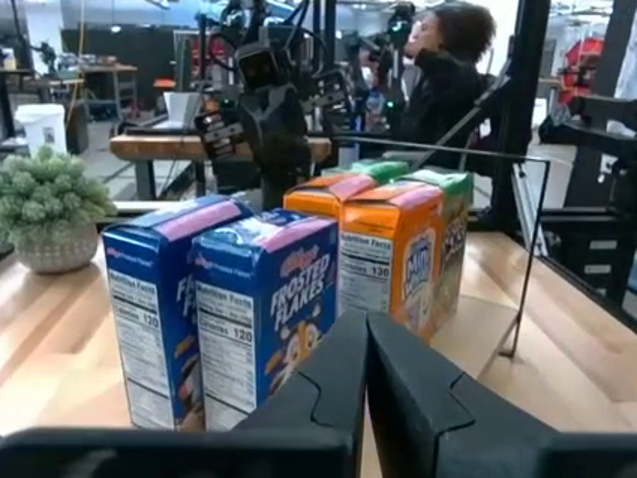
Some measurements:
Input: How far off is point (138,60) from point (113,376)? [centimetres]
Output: Just about 529.4cm.
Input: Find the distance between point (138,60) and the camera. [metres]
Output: Estimated at 5.035m.
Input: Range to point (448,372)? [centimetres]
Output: I'd say 7.4cm.
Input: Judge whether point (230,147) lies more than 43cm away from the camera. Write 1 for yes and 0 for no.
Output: 1
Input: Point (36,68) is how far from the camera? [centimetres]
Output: Approximately 506.2cm.
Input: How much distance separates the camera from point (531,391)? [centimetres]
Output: Looks like 39.4cm.
